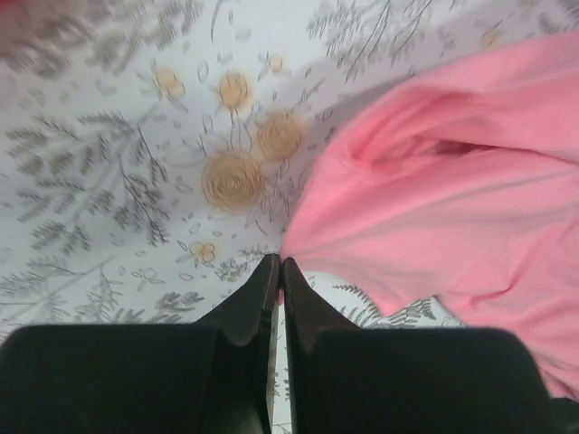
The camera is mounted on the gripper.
The distance from the camera to point (x=147, y=123) is 208 mm.
The distance from point (x=58, y=155) to point (x=113, y=318) is 115 mm.
Measured from the camera, point (x=93, y=118) is 203 mm away.
